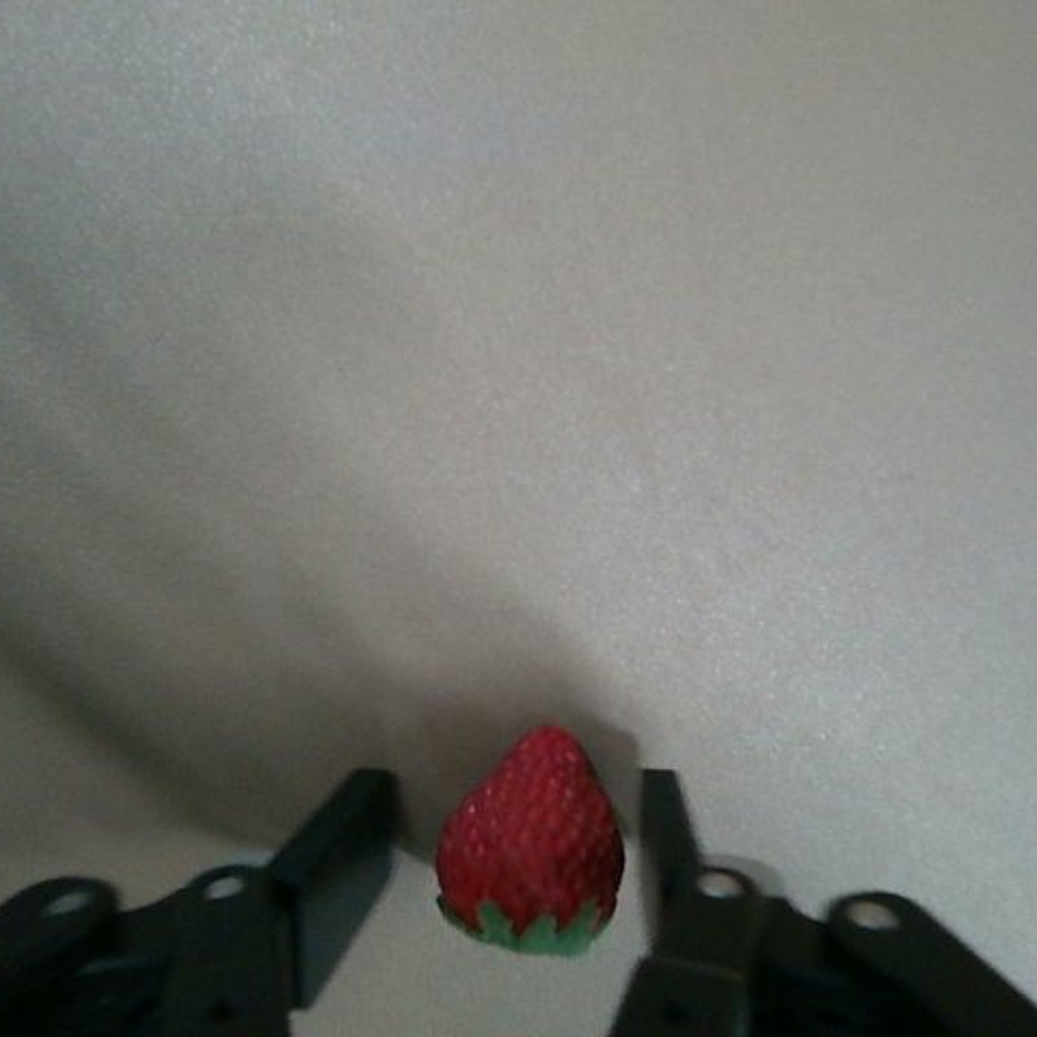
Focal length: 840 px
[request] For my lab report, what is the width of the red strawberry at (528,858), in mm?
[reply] about 30 mm
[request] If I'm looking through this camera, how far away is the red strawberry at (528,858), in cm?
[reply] about 12.5 cm
